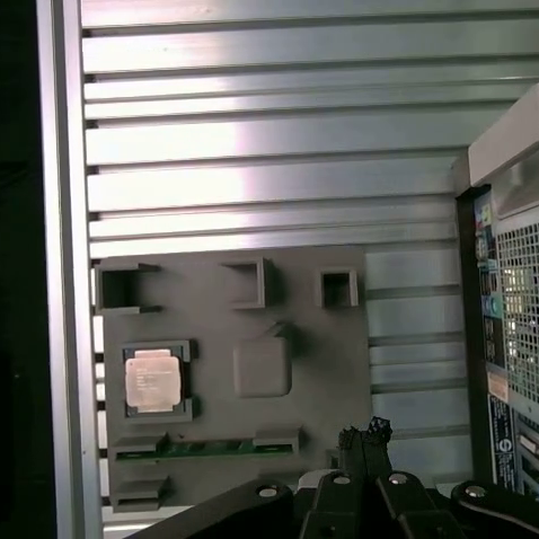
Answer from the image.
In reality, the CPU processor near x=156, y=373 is five centimetres wide.
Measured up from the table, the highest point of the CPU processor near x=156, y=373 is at two centimetres.
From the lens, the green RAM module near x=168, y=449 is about thirty-five centimetres away.
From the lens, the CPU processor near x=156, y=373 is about thirty-five centimetres away.
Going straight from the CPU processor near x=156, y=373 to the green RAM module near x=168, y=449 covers six centimetres.
